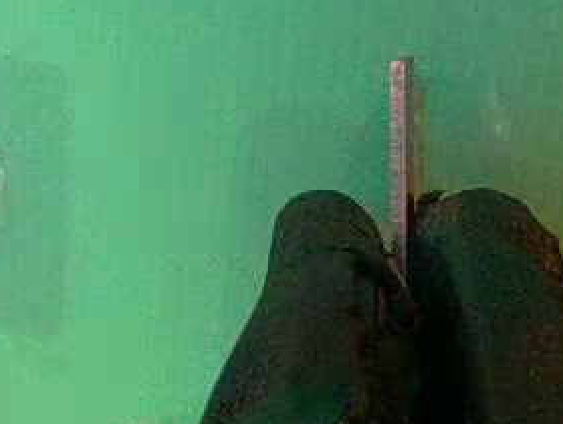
Euclidean distance the thin metal key @ [398, 148] to point [152, 229]: 0.049 meters
estimated 3D distance, point [291, 73] to point [77, 112]: 0.042 meters
more distant of point [75, 59] / the thin metal key @ [398, 148]: Point [75, 59]
less depth (point [416, 194] vs point [176, 194]): Point [416, 194]
larger camera distance point [291, 73] or point [152, 229]: Point [152, 229]
